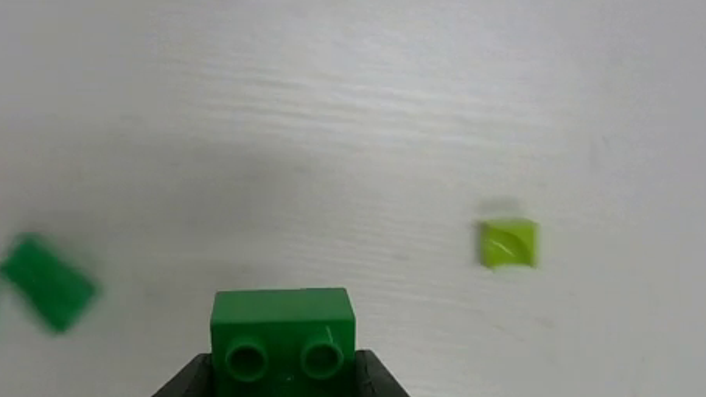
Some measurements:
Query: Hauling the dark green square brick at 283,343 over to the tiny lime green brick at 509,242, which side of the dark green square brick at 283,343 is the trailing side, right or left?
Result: left
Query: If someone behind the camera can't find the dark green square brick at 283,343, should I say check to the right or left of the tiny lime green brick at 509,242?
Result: left
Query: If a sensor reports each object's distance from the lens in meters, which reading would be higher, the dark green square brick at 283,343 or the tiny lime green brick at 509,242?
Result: the tiny lime green brick
